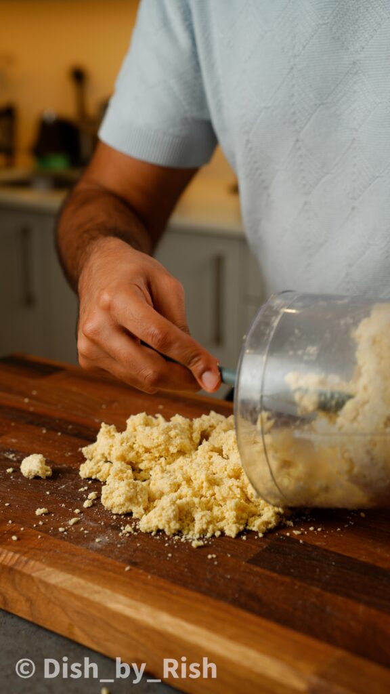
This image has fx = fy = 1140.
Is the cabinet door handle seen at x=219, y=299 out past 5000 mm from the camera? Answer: nope
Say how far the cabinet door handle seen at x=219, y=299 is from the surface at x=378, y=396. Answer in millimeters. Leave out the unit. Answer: 1190
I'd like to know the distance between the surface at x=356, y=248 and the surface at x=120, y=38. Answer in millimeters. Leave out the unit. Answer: 1454
